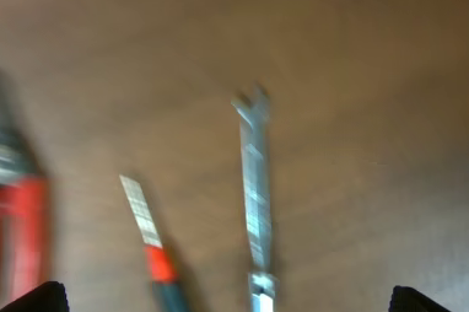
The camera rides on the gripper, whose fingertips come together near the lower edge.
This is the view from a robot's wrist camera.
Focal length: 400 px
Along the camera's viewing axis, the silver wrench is 0.266 m out.
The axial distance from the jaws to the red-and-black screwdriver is 0.126 m.
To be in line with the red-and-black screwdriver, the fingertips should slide 0.040 m to the left.
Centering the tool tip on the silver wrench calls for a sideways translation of 0.018 m to the right.
